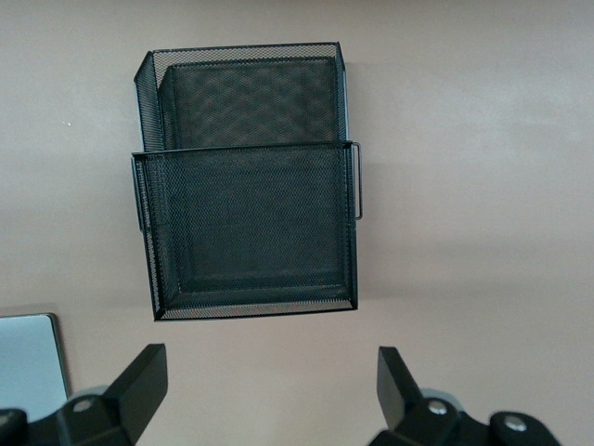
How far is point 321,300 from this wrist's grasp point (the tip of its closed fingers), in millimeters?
290

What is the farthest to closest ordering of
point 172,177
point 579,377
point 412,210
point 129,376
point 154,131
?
point 579,377 > point 412,210 > point 172,177 > point 154,131 > point 129,376

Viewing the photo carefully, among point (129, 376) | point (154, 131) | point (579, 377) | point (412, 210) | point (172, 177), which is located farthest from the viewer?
point (579, 377)

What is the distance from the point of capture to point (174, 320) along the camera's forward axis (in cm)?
43.3

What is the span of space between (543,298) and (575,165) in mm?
221

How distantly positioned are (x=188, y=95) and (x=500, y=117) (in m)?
0.474

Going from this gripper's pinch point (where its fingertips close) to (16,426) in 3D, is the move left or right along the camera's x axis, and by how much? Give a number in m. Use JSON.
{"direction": "left", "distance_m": 0.066}

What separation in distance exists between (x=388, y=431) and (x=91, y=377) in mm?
669

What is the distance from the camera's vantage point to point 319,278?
570mm

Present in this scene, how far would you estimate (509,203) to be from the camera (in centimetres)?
56.9

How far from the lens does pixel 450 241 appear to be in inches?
22.71

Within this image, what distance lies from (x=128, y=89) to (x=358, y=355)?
555mm

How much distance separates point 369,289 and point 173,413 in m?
0.401

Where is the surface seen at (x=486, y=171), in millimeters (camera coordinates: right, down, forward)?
(294, -83, 560)

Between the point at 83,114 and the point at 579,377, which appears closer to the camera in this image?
the point at 83,114

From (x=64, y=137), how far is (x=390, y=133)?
0.495m

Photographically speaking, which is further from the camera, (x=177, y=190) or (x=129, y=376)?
(x=177, y=190)

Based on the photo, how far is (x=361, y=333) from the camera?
599 mm

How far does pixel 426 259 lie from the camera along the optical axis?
1.906ft

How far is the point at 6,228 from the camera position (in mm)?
559

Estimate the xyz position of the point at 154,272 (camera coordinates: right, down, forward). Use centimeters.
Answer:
(-17.6, 5.9, 43.4)

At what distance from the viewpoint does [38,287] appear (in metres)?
0.575

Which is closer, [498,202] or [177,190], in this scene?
[177,190]

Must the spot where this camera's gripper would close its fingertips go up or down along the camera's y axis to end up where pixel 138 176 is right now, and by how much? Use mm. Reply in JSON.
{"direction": "up", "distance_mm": 116}

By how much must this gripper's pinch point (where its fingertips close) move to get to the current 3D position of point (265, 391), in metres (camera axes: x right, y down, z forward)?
(-0.046, 0.226, 0.448)

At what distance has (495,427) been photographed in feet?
0.316

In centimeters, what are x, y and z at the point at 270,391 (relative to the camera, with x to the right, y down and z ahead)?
(-4.9, 28.6, 61.2)
